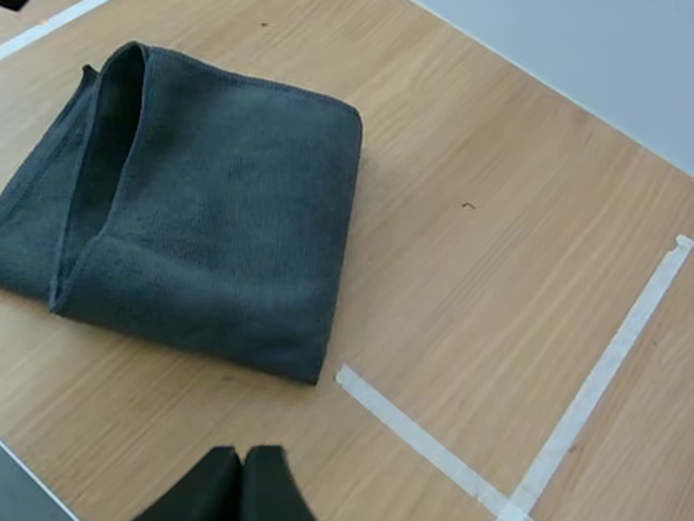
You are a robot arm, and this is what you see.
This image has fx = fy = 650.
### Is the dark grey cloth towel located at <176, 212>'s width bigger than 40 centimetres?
No.

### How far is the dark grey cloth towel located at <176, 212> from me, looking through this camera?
35.5 centimetres, roughly.

